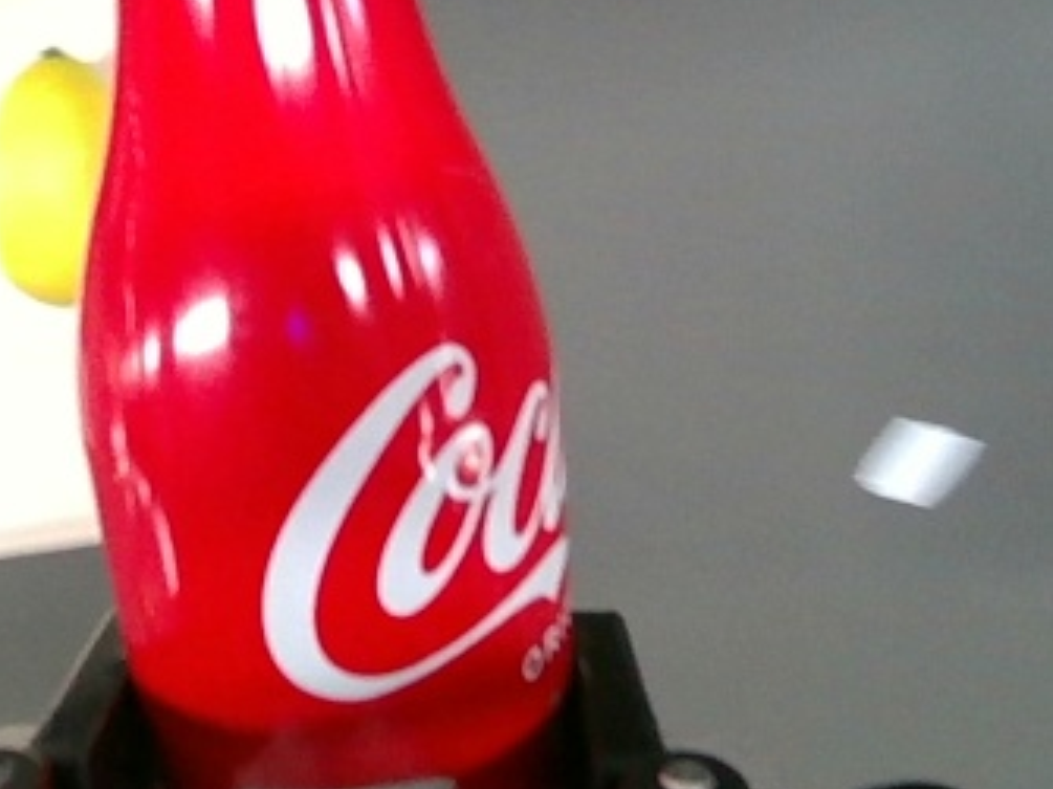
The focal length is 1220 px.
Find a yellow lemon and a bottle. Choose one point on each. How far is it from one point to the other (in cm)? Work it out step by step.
Yellow lemon: at (48, 139), depth ≈ 37.4 cm
Bottle: at (312, 331), depth ≈ 11.3 cm
Difference in the image plane ≈ 11.5 cm
Depth difference = 37.4 - 11.3 = 26.1 cm
Distance = √(difference in the image plane² + depth difference²) = √(11.5² + 26.1²) = 28.5 cm
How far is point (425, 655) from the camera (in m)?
0.122
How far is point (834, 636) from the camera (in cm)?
41.6
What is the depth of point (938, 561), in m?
0.406
